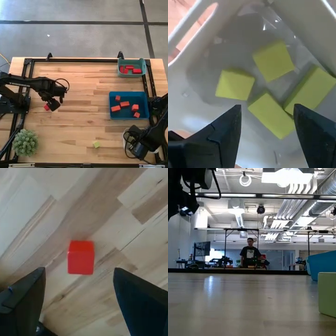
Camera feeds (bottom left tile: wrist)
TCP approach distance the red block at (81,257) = 69 millimeters.
